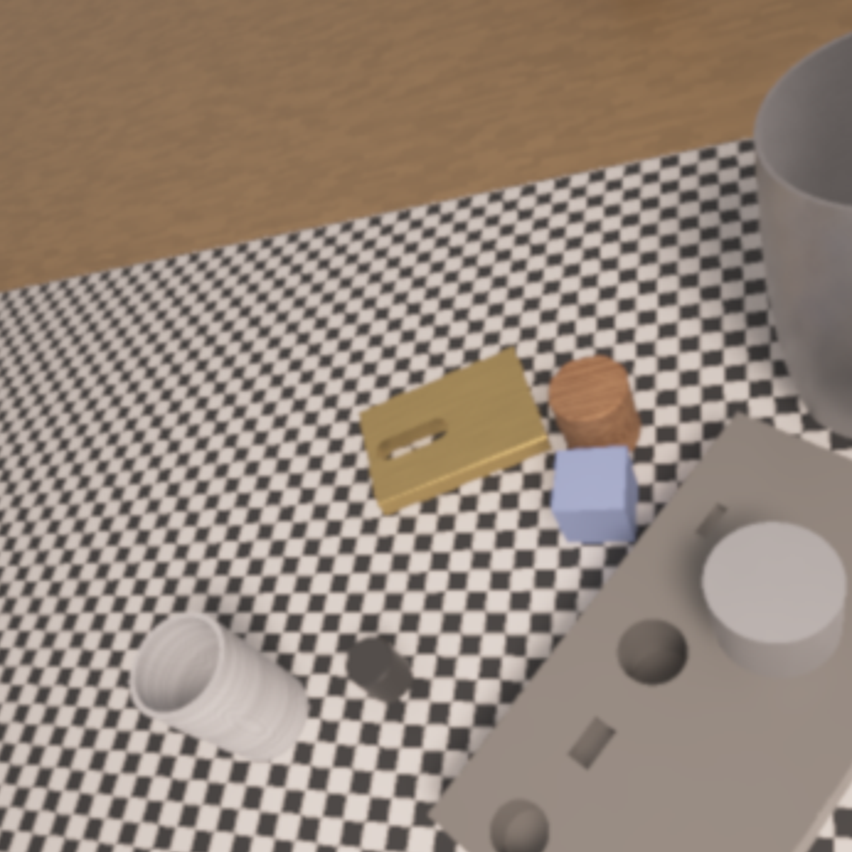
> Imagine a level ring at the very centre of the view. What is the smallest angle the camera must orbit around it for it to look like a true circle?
42°
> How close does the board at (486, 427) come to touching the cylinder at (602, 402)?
7 millimeters
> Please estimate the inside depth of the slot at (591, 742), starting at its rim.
11 millimeters
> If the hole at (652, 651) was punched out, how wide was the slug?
27 millimeters
